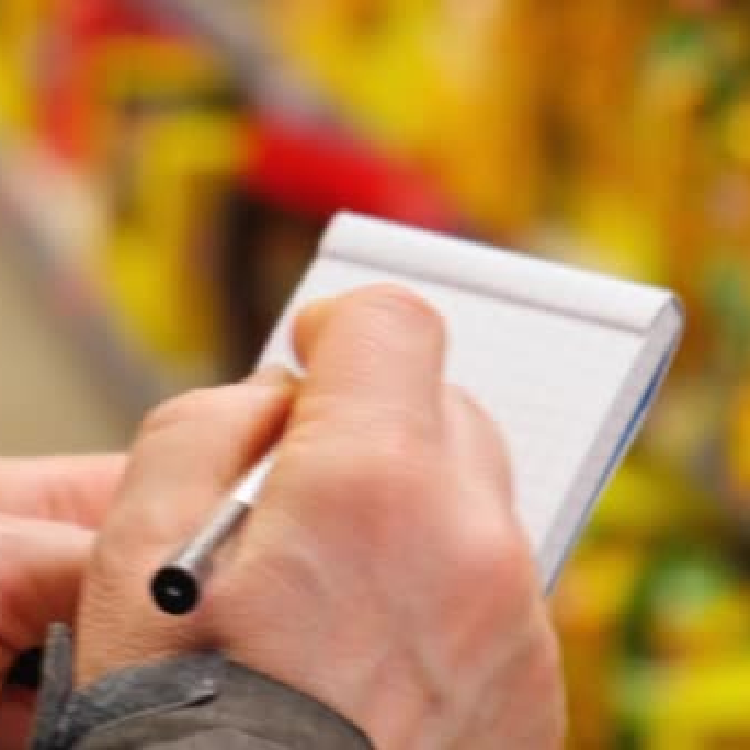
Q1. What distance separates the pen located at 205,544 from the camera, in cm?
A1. The depth is 80.9 cm.

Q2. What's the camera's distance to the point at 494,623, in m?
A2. Looks like 0.841 m.

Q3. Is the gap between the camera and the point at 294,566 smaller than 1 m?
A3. Yes.

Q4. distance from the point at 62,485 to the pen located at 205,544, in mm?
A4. That's roughly 191 mm.

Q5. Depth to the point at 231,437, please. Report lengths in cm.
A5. The point at 231,437 sits about 85.9 cm away.

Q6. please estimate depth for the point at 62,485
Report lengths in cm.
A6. About 99.6 cm from the camera.

